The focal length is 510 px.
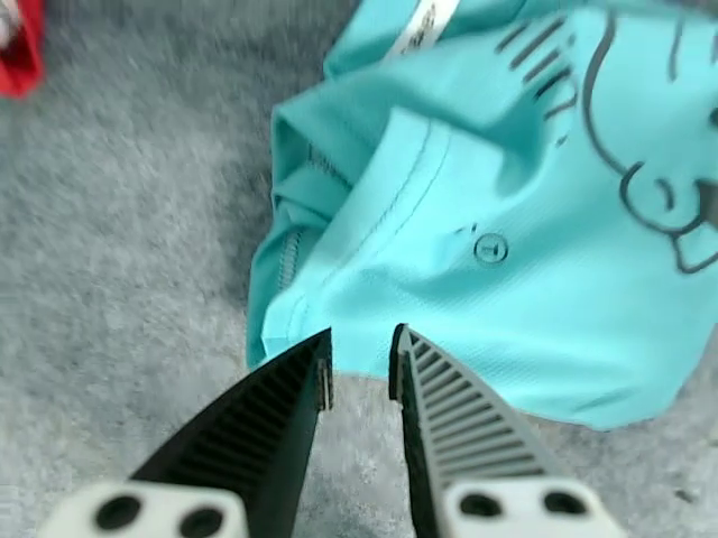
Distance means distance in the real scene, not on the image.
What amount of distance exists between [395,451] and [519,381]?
0.09m

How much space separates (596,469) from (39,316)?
0.24 metres

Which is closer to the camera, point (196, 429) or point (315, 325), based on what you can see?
point (196, 429)

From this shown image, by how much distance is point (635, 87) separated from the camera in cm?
14.8

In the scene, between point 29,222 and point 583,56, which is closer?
point 583,56

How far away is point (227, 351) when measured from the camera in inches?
8.21

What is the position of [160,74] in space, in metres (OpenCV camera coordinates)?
(-0.064, -0.064, 0.173)

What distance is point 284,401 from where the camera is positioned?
10.1 cm

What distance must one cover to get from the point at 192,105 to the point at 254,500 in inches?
5.50

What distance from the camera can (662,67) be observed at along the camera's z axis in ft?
0.50

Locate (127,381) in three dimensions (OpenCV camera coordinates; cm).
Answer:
(-9.4, 4.9, 21.5)

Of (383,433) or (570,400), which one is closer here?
(570,400)

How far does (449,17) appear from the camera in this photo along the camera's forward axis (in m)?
0.16

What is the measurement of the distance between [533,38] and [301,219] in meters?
0.09

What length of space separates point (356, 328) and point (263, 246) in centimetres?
4.7

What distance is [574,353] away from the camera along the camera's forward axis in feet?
0.50

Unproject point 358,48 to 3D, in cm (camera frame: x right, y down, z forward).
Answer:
(0.2, -6.9, 16.4)

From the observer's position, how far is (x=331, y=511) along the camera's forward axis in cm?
24.0

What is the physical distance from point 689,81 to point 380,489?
199 mm

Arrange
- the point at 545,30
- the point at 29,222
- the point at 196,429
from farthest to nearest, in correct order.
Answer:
the point at 29,222 > the point at 545,30 > the point at 196,429

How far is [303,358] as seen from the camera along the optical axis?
4.58 inches

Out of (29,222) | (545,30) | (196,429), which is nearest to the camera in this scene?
(196,429)

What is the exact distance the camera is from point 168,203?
188 millimetres
